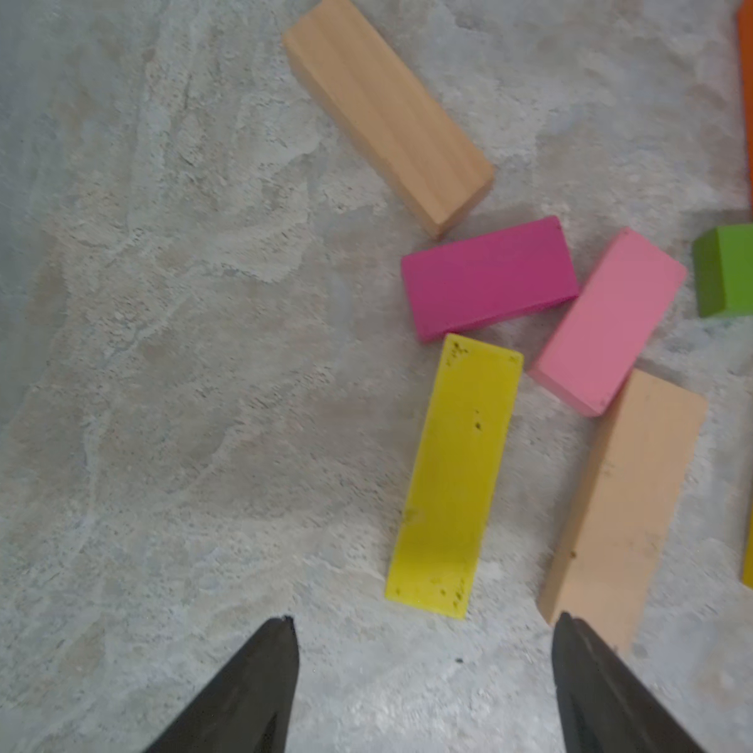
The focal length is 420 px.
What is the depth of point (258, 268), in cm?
15.6
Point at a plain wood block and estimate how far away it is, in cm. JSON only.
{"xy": [623, 509], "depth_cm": 14.1}
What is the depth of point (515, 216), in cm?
16.0
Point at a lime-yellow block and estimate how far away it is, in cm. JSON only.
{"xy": [457, 475], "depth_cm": 14.0}
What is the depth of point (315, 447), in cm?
15.3
